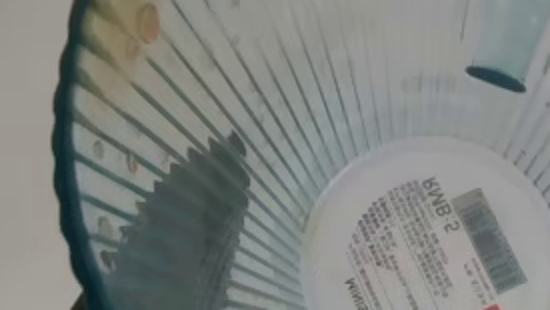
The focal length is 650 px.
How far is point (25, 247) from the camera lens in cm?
47.9

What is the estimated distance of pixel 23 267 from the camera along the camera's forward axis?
491 mm

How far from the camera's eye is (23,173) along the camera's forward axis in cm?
44.2

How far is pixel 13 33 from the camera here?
0.390 m

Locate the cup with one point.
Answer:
(433,255)

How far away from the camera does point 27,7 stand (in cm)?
38.0

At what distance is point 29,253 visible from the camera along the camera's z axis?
1.582ft
